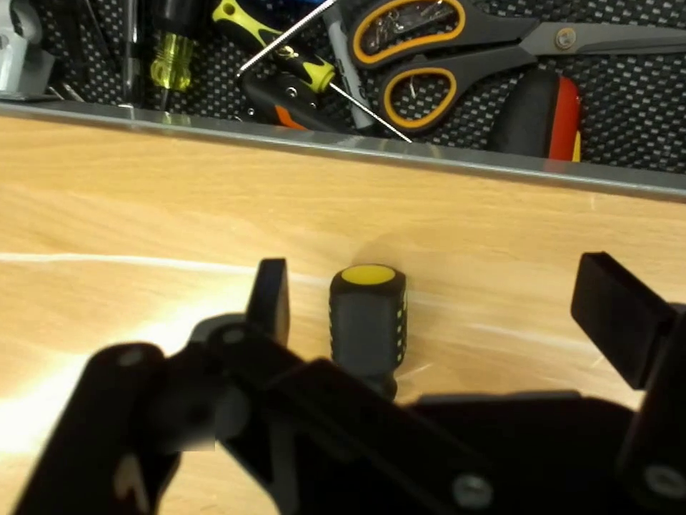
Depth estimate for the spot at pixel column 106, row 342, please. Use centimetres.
27.5cm
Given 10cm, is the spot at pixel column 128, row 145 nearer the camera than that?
no
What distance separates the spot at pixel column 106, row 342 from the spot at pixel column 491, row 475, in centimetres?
24.9cm
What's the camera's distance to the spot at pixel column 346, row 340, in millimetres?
203mm
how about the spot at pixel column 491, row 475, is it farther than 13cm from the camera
no
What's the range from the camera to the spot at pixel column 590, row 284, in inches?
5.9in
